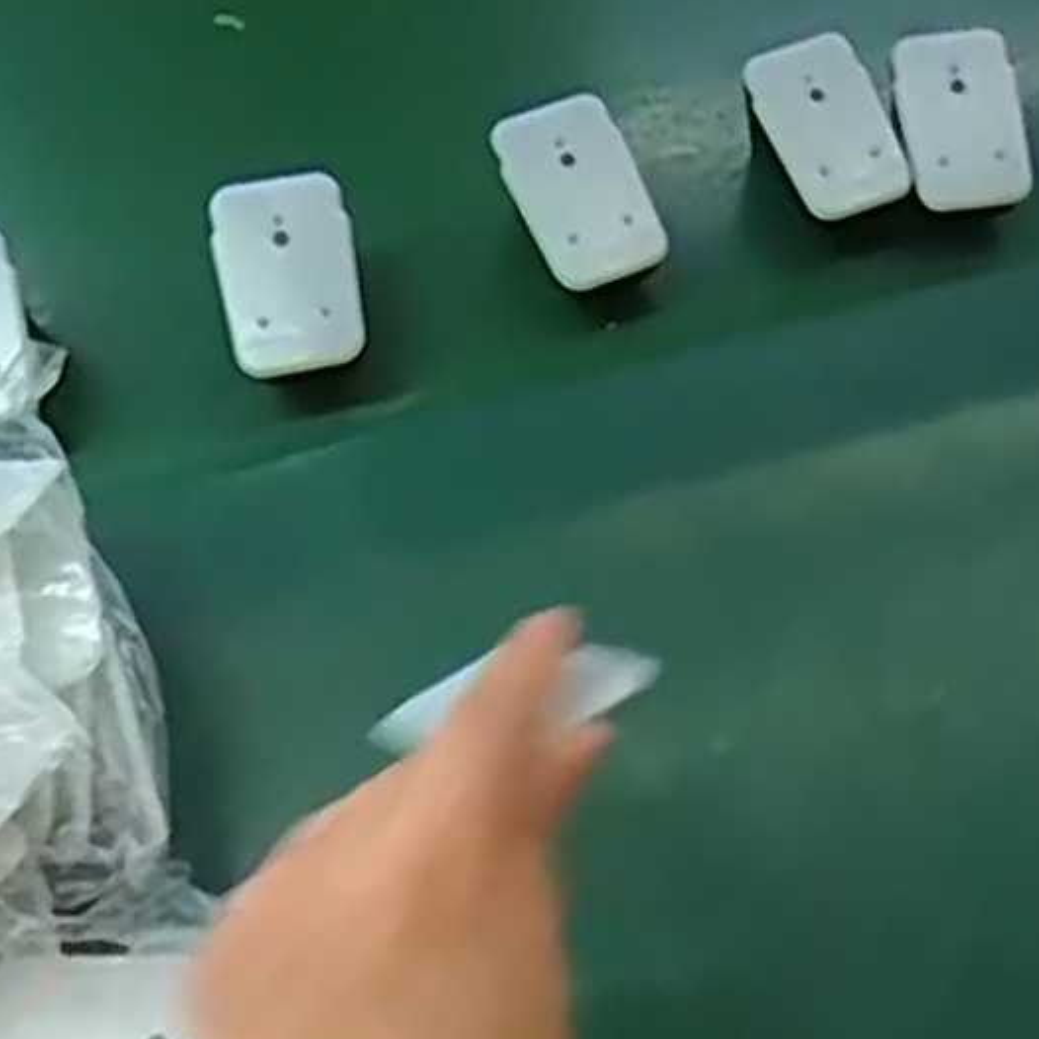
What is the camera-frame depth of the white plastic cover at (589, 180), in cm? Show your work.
Edge pixels: (539, 106), (617, 282)
Actual size parallel to the image plane: about 6.8 cm
Size in the image = sqrt((617 - 539)^2 + (282 - 106)^2) = 193 px
Focal length: about 1380 px
Distance from the camera = focal length * actual size / size in the image = 1380 * 6.8 / 193 = 48.6 cm
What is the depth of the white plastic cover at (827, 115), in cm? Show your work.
Edge pixels: (788, 44), (864, 212)
Actual size parallel to the image plane: about 6.8 cm
Size in the image = sqrt((864 - 788)^2 + (212 - 44)^2) = 184 px
Distance from the camera = focal length * actual size / size in the image = 1380 * 6.8 / 184 = 51.0 cm
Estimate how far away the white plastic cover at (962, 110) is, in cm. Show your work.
Edge pixels: (944, 32), (977, 209)
Actual size parallel to the image plane: about 6.7 cm
Size in the image = sqrt((977 - 944)^2 + (209 - 32)^2) = 180 px
Distance from the camera = focal length * actual size / size in the image = 1380 * 6.7 / 180 = 51.4 cm
